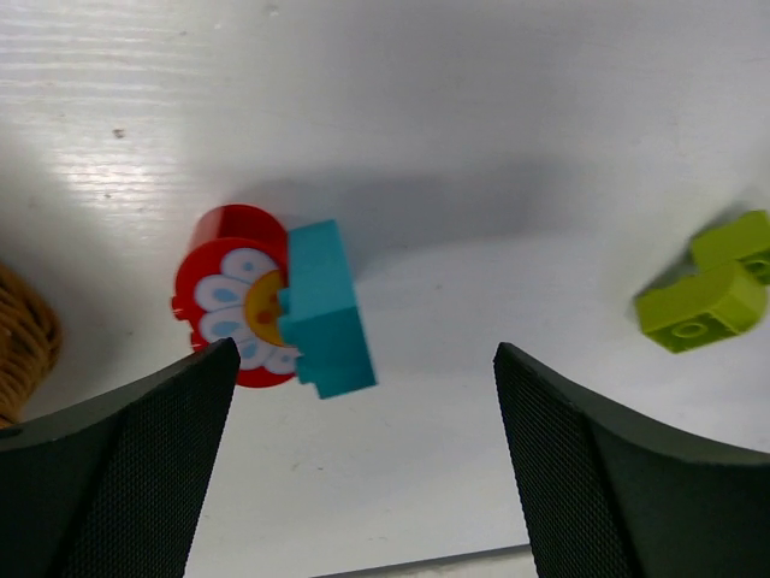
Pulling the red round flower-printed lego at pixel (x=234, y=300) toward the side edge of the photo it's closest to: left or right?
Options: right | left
left
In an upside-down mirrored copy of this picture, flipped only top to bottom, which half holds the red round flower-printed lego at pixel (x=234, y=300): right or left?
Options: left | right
left
